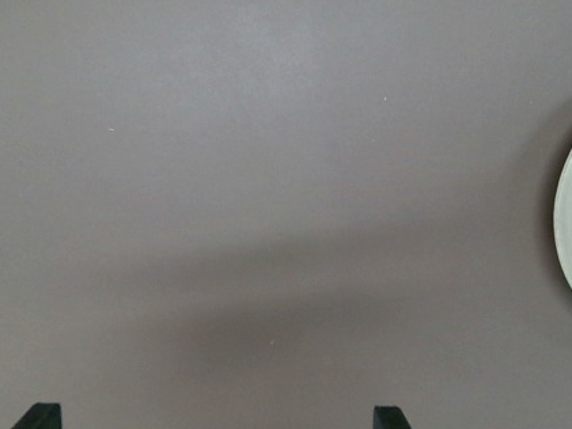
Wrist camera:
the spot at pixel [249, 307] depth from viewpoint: 56.3cm
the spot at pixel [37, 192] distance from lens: 53.9cm
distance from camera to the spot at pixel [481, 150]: 55.0cm
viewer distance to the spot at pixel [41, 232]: 54.5cm
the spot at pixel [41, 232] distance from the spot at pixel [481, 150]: 46.8cm
